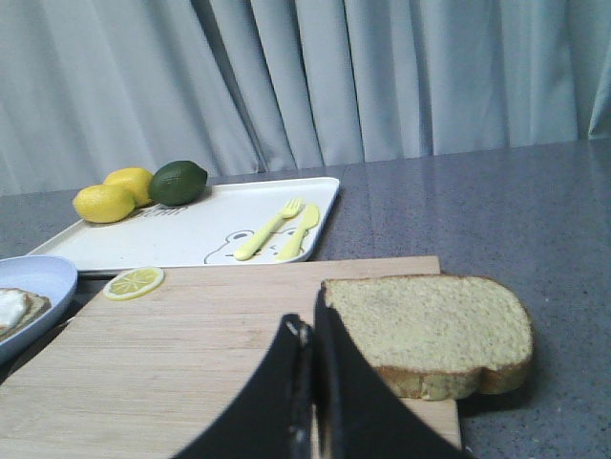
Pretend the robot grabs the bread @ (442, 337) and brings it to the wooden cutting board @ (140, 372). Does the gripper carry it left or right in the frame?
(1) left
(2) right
1
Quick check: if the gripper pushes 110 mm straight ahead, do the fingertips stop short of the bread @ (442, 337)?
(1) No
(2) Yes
2
